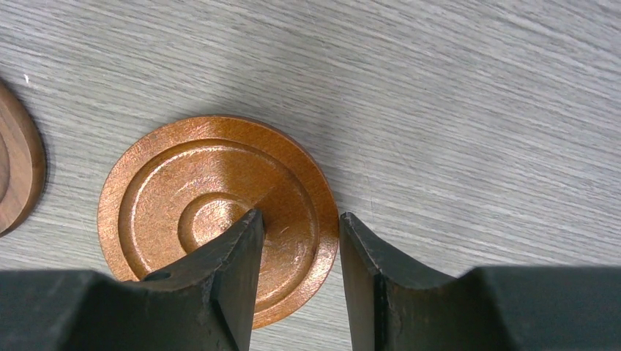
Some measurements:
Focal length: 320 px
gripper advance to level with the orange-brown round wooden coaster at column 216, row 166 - 11 millimeters
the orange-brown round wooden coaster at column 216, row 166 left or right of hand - Left
